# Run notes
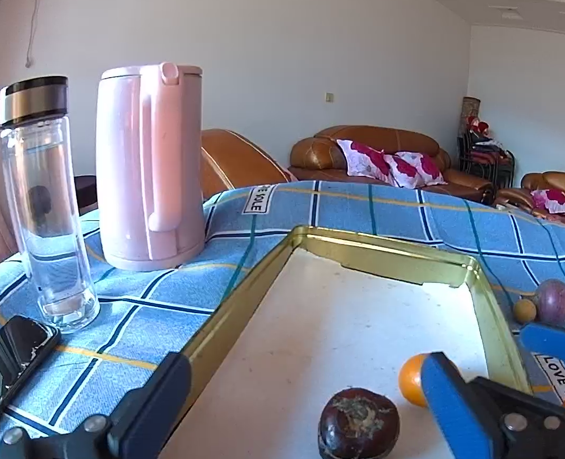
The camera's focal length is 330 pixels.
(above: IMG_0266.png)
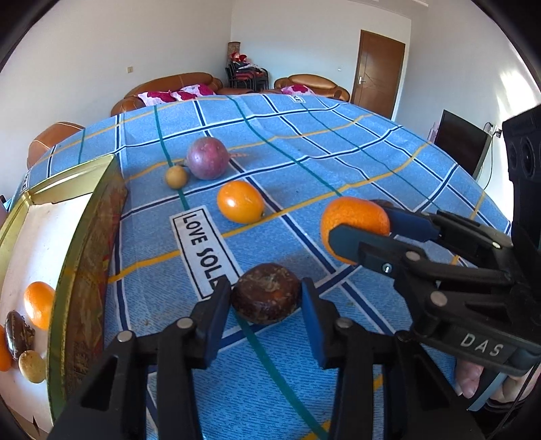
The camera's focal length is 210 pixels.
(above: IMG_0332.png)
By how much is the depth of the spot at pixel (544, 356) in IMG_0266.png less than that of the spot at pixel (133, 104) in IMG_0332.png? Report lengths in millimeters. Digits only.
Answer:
1444
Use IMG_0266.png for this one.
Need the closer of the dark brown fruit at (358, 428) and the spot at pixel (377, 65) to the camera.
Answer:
dark brown fruit at (358, 428)
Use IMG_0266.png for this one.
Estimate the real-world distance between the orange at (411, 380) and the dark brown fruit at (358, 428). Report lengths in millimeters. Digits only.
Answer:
55
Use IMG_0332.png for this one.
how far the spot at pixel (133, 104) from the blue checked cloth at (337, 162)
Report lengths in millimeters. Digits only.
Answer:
2488
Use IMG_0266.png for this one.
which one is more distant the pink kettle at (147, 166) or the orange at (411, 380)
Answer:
pink kettle
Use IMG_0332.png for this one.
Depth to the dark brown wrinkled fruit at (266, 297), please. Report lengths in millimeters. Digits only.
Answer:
103
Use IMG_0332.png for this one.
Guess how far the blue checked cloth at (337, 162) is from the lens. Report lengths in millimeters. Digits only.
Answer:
283
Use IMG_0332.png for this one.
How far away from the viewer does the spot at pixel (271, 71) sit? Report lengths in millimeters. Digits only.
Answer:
3170
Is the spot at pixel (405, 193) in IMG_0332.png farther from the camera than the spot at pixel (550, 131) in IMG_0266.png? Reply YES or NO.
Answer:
NO
